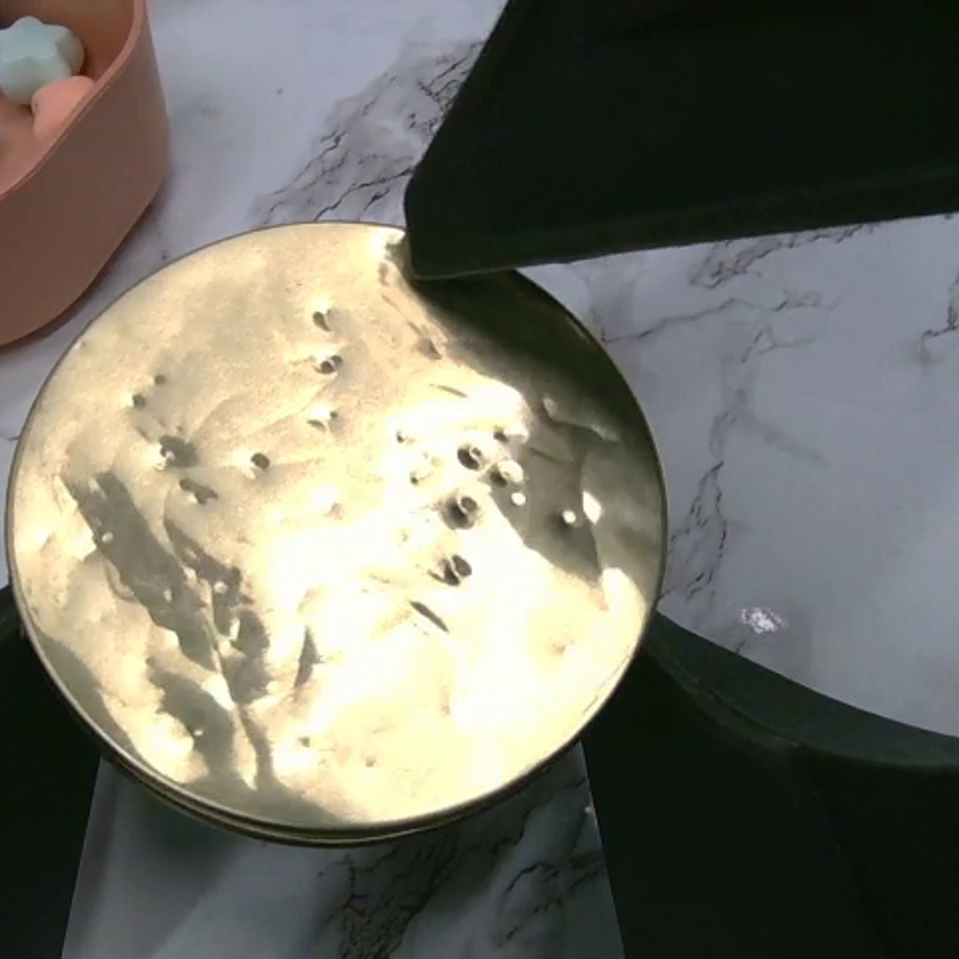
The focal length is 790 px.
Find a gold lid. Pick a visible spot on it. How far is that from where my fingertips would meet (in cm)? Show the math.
Where the fingertips would meet: pixel (361, 588), depth ≈ 14.9 cm
Gold lid: pixel (330, 580), depth ≈ 9.2 cm
Forward = object depth - fingertip depth = 9.2 - 14.9 = -5.7 cm
Right of the fingertips ≈ -0.1 cm
Down from the fingertips ≈ -0.8 cm
Straight-line distance = √(forward² + right² + down²) = √((-5.7)² + (-0.1)² + (-0.8)²) = 5.8 cm
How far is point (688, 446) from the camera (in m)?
0.179
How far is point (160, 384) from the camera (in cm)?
10.0
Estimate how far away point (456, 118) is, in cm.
9.2
